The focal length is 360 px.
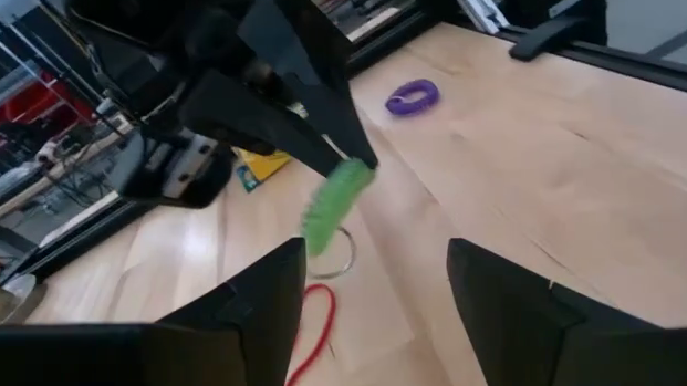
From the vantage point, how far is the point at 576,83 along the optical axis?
25.0 centimetres

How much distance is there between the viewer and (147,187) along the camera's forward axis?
0.180 m

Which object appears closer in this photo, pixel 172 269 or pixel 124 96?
pixel 172 269

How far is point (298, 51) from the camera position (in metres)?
0.143

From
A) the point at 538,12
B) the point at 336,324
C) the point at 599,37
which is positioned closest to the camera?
the point at 336,324

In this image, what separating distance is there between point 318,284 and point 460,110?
183 millimetres

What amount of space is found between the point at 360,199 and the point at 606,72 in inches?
7.65

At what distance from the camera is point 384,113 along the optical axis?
357 millimetres

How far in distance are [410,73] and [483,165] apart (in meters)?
0.189

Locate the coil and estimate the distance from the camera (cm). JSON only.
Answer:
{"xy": [335, 202], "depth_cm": 12.3}

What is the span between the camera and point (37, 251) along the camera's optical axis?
55.3cm

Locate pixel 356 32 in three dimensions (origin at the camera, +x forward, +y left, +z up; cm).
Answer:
(50.6, -1.9, 22.7)

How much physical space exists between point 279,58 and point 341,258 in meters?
0.143

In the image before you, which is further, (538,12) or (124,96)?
(538,12)

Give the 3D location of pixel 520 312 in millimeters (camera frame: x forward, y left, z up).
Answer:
(69, -35, -23)

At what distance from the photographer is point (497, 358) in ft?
0.258

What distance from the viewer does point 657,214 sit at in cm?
16.3

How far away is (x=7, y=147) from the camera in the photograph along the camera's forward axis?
2081mm
